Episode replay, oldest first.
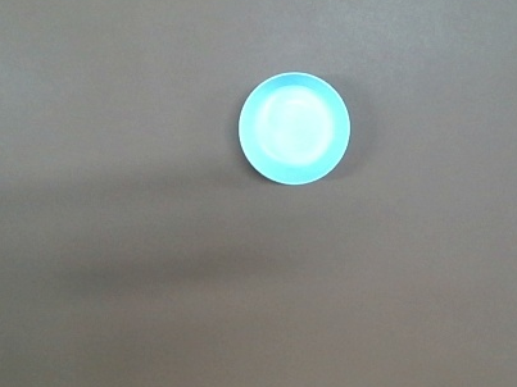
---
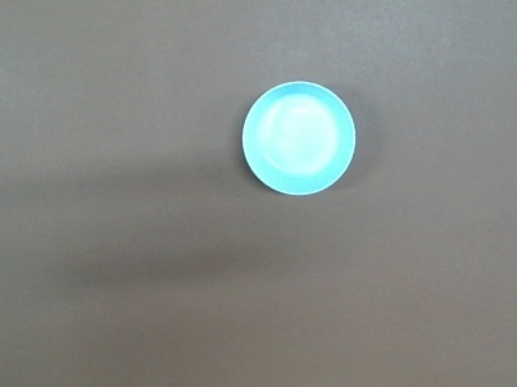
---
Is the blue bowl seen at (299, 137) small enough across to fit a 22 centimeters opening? yes
